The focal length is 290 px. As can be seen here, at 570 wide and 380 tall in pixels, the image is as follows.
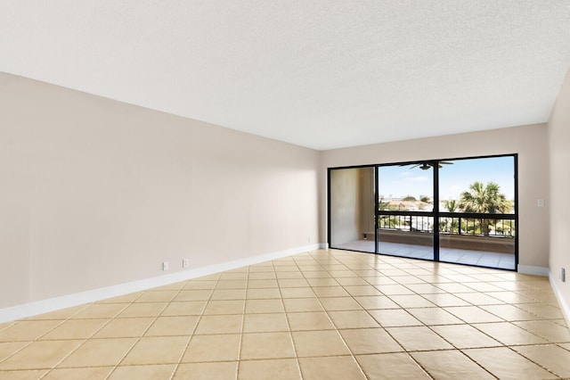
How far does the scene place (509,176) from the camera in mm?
5062

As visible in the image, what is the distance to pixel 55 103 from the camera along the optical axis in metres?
3.18

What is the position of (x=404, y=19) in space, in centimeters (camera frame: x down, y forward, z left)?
(-117, 198, -82)

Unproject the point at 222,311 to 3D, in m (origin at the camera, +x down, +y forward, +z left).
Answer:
(1.29, 3.09, 0.67)

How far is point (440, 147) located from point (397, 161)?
82 cm

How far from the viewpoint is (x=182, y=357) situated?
2.19 m

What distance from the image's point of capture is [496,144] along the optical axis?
4.98 metres

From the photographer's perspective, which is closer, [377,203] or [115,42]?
[115,42]

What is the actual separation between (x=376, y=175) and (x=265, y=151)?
98.8 inches

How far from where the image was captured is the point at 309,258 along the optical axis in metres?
5.93

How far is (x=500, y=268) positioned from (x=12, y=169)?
6866mm

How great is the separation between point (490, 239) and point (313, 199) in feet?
12.2

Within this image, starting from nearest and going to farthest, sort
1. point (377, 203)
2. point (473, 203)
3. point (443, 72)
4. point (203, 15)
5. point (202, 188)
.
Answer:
point (203, 15)
point (443, 72)
point (202, 188)
point (473, 203)
point (377, 203)

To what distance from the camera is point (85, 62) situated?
2.65 metres

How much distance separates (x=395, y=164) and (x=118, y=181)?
5.08 m

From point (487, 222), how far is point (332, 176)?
337cm

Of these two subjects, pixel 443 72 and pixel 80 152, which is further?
pixel 80 152

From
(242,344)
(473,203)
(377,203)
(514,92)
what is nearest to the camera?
(242,344)

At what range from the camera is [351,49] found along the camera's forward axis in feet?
7.84

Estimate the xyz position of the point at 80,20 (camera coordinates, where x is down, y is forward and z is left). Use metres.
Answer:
(-1.17, 2.01, 1.41)

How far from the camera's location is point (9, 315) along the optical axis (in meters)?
2.83

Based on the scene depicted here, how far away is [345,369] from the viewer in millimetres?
2012

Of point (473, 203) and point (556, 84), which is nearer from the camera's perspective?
point (556, 84)
